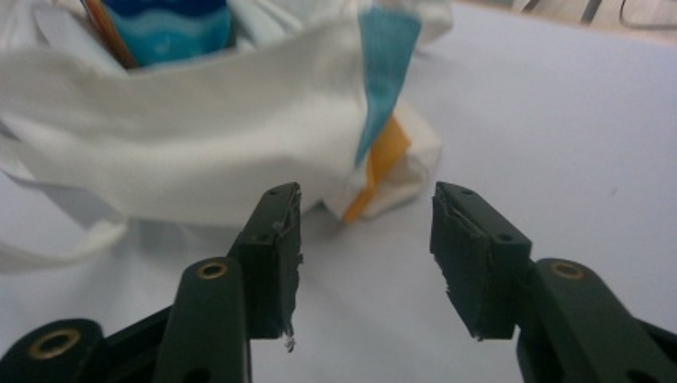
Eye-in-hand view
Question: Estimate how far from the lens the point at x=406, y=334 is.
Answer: 6 in.

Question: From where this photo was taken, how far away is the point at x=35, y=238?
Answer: 8 in.

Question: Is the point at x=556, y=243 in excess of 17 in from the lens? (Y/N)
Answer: N.

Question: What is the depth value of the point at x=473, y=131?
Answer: 9 in.

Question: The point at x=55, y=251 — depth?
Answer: 8 in.

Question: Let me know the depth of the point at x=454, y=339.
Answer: 6 in.

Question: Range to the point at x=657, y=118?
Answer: 9 in.

